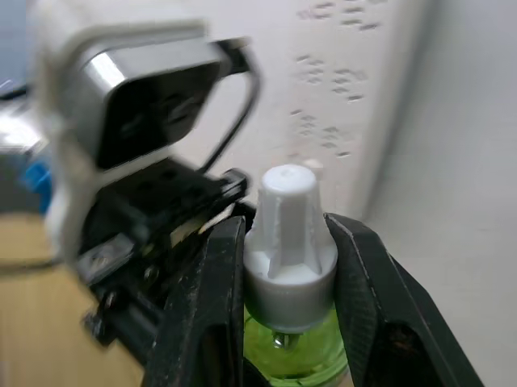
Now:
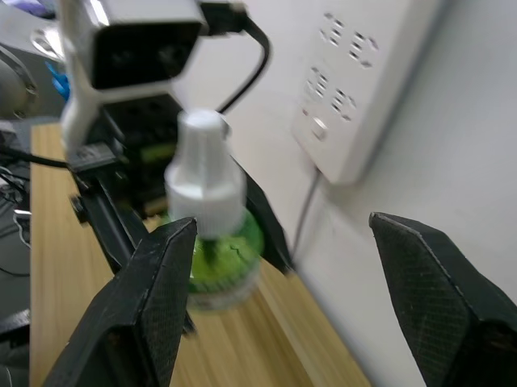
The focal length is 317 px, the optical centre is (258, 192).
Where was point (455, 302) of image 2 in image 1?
on the gripper
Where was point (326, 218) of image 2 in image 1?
hidden
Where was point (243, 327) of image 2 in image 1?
out of view
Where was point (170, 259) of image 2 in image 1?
on the gripper
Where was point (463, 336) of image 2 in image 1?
on the gripper
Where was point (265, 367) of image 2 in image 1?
out of view
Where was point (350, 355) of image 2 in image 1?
out of view
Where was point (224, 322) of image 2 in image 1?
out of view
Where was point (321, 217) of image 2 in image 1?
hidden
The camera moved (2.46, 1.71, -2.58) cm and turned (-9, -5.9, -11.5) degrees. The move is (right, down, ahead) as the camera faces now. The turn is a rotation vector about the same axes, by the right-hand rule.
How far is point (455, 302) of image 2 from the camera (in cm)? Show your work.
Match in image 1: it moves with the camera, so can't triangulate
Depth by eye ~ 6.3 cm
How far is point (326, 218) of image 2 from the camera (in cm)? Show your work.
Match in image 1: hidden, so can't triangulate
Depth by eye ~ 36.1 cm
